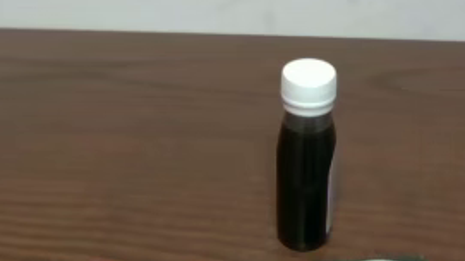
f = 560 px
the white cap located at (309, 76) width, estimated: 2.8 centimetres.
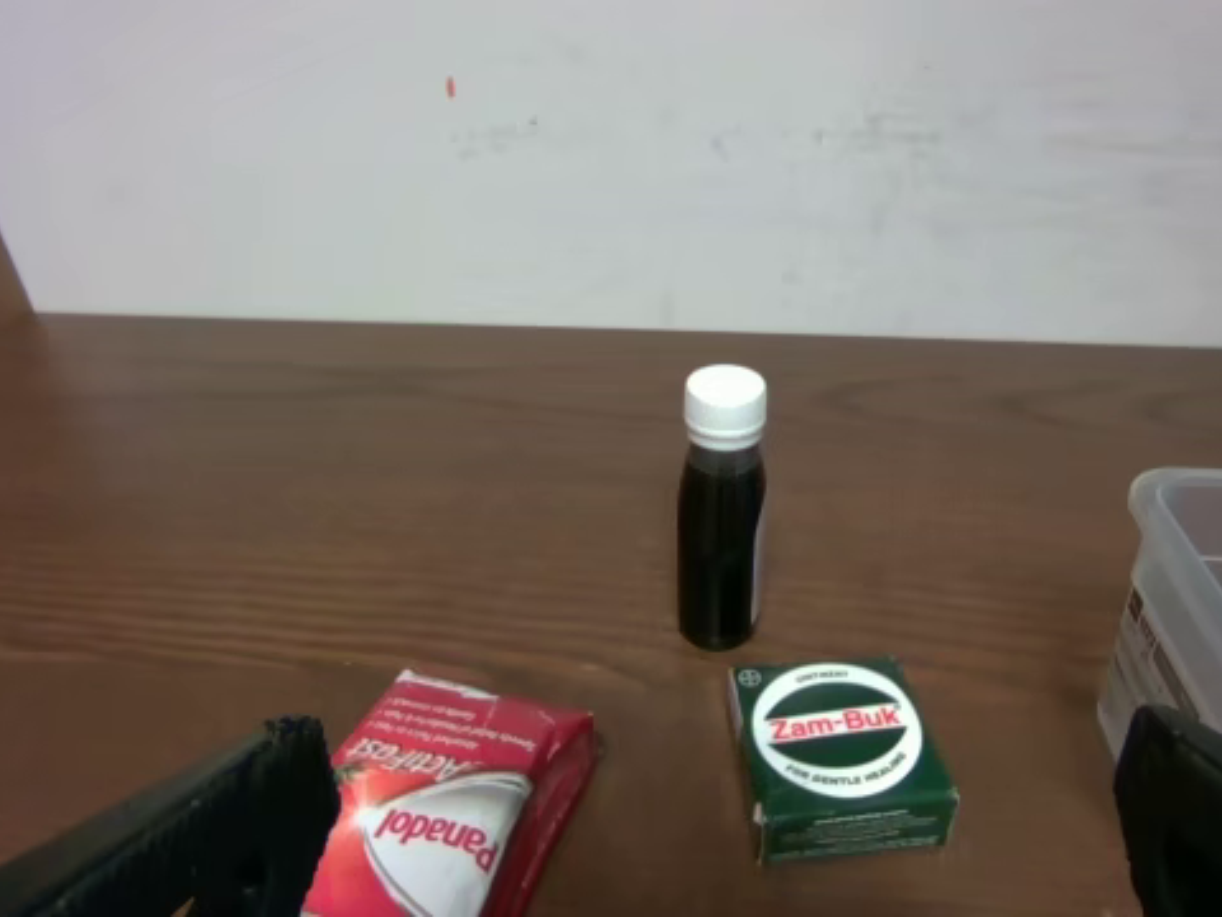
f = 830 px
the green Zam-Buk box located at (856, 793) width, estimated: 6.3 centimetres.
